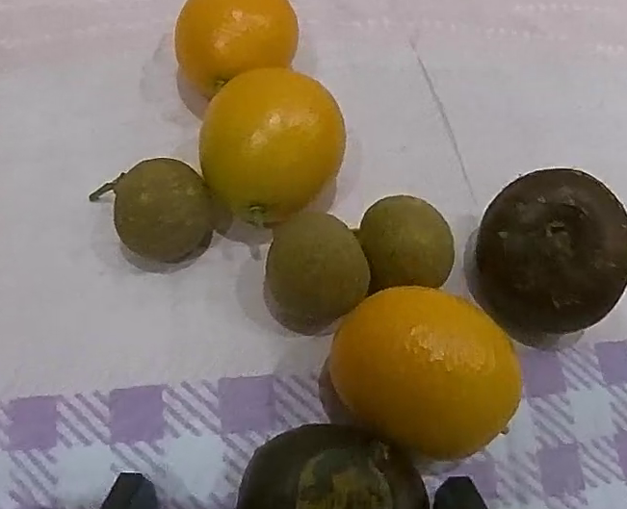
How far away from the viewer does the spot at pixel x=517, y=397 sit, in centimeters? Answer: 11.7 centimeters
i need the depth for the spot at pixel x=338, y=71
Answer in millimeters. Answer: 188 millimeters
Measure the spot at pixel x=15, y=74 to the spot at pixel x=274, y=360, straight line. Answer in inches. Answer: 5.2 inches
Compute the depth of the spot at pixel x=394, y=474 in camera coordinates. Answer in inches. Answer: 4.3 inches
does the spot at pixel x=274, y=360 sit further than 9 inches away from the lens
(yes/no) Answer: no
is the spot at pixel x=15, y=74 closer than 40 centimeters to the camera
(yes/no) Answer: yes
